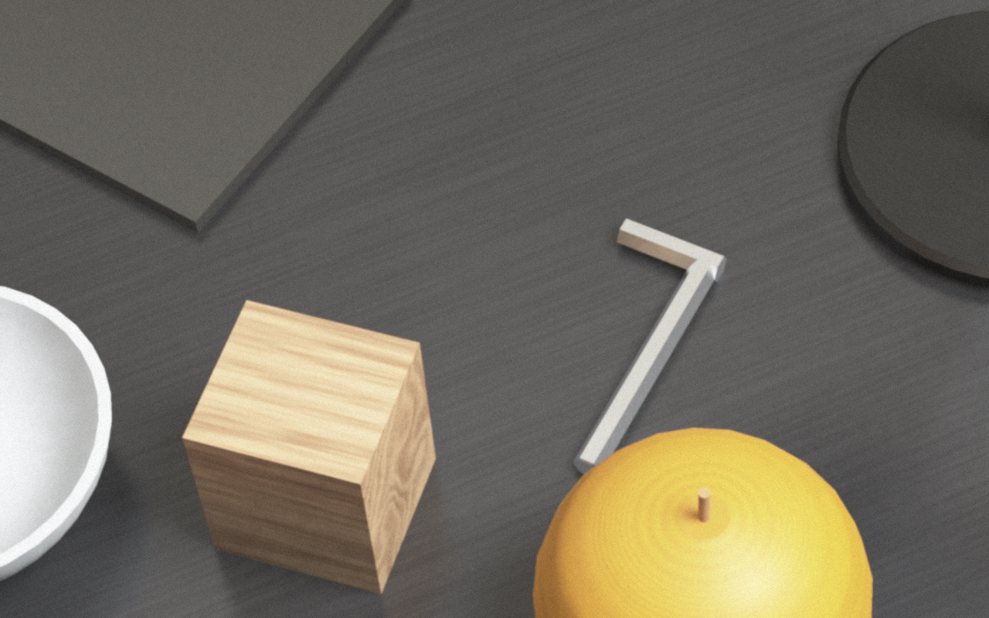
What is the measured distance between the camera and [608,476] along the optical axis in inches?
22.09

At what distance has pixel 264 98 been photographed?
702mm

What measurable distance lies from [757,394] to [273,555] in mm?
128

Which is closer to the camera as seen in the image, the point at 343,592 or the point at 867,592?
the point at 867,592

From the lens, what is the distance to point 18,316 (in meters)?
0.64

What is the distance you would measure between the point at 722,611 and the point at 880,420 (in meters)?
0.12

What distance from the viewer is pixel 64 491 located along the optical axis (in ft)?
2.06

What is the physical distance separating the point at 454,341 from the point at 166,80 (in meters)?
0.12

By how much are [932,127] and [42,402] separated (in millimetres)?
243

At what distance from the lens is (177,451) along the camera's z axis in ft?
2.11

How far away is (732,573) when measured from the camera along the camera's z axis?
539mm

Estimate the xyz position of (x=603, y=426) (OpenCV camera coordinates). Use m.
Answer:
(0.027, 0.029, 0.633)

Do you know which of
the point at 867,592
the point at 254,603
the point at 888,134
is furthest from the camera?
the point at 888,134

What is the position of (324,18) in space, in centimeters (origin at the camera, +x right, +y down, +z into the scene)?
(-4.7, -8.1, 71.8)

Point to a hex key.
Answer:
(658, 338)

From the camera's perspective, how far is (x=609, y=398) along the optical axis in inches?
25.42

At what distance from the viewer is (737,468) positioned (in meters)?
0.55

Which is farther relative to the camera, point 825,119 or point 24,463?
point 825,119
